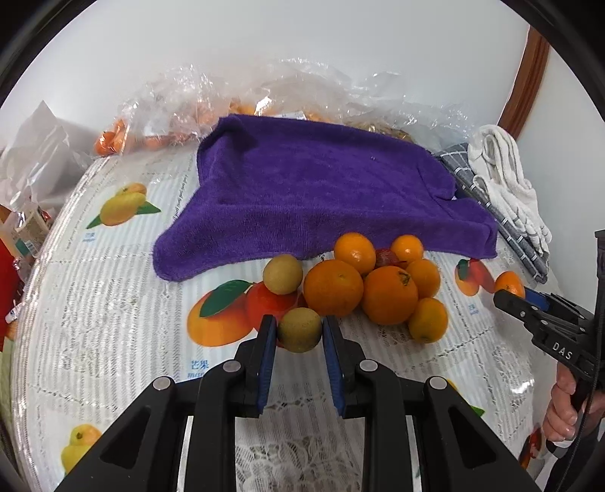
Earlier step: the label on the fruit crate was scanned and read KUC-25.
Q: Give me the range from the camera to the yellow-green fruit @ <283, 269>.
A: approximately 5.9 inches
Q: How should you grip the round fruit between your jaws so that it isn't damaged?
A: Squeeze it gently, with just enough force to keep it from slipping.
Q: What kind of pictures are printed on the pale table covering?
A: It has colourful pictures of fruit with green leaves.
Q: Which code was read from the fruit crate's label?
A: KUC-25
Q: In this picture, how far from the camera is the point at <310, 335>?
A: approximately 4.5 inches
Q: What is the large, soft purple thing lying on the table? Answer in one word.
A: Towel
